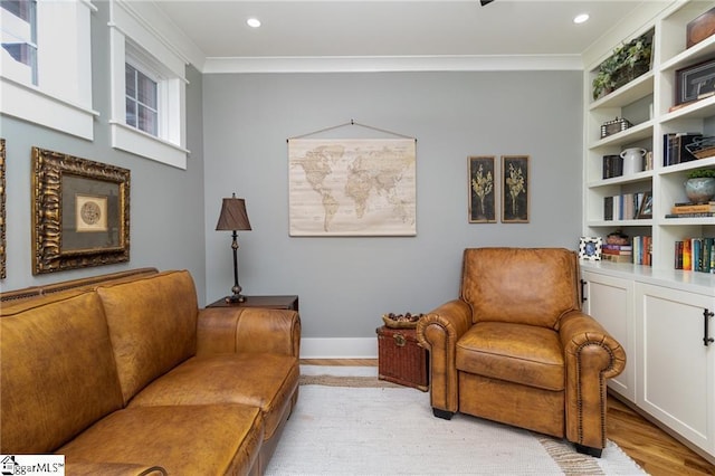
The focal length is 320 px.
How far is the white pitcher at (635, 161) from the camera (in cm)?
245.1
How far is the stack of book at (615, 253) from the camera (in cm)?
256.2
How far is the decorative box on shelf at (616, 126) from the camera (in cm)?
261.0
